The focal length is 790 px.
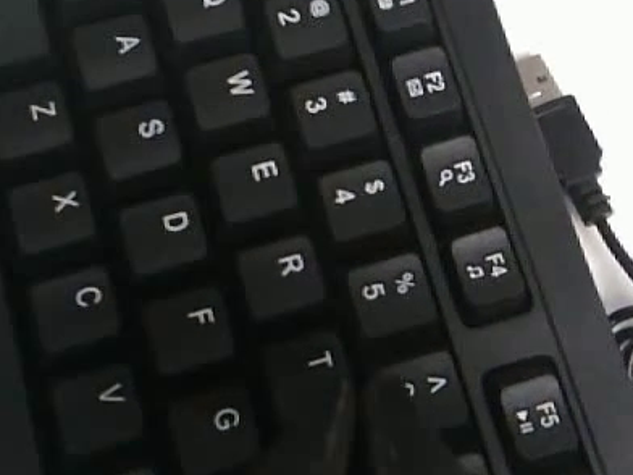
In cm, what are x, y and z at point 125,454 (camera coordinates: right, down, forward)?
(-3.4, 3.9, 14.3)

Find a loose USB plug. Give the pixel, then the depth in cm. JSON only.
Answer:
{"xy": [559, 110], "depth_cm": 17.2}

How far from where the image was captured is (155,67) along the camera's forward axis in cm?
15.8

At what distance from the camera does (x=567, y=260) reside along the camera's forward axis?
15.1cm

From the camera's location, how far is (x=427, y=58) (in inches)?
6.19

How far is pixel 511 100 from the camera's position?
0.158 m

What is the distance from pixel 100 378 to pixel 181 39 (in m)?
0.067

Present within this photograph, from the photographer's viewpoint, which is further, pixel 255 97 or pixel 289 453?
pixel 255 97

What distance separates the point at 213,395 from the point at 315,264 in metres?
0.030

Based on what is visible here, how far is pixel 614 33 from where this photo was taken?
180 mm

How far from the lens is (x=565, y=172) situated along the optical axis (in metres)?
0.168

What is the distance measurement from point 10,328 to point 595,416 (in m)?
0.108

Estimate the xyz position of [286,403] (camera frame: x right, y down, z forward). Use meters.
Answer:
(-0.005, 0.030, 0.143)

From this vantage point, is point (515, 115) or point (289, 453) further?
point (515, 115)

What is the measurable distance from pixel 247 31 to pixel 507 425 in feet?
0.299

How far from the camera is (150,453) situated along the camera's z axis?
0.143 metres

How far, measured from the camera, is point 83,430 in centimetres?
14.4
